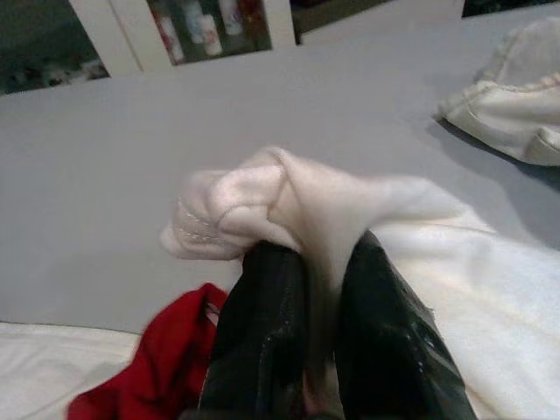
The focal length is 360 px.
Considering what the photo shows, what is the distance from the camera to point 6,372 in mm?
217

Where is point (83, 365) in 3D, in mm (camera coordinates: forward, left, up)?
(208, 119, -93)

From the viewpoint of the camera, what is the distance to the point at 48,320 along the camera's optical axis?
241 millimetres

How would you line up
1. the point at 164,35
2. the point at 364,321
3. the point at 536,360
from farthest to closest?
the point at 164,35 → the point at 536,360 → the point at 364,321

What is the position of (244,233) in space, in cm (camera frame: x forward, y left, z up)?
(7.6, 0.9, -0.5)

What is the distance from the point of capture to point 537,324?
0.104 metres

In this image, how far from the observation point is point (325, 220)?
0.236ft

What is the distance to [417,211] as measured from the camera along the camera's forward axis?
10.2 cm

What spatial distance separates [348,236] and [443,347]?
0.084 ft

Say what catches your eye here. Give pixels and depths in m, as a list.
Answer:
- white garment (262, 197): 0.079 m

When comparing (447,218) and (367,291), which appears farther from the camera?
(447,218)

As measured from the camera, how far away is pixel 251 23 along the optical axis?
2.906ft

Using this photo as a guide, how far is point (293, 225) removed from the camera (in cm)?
7.5

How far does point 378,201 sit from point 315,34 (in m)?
0.950

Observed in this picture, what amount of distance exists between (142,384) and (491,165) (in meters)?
0.263

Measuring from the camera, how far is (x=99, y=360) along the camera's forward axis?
20.7cm

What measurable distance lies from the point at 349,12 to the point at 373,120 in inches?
28.93

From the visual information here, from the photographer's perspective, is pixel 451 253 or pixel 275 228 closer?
pixel 275 228
